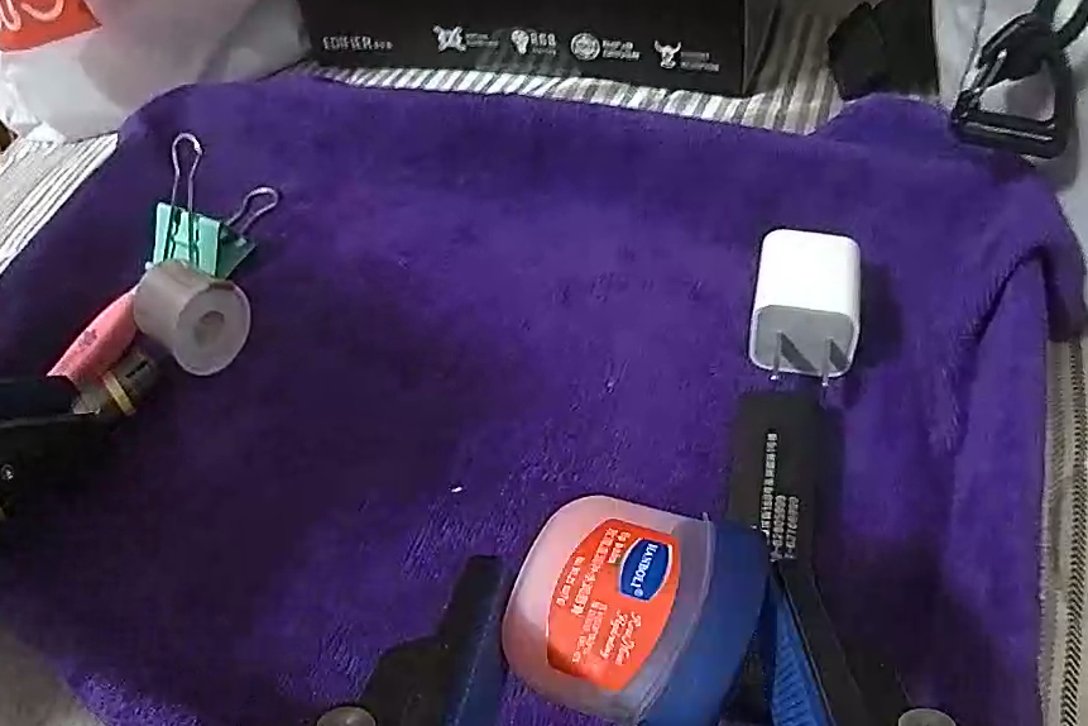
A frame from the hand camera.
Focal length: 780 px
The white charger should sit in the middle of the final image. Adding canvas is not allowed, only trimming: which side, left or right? left
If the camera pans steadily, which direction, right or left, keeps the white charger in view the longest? right
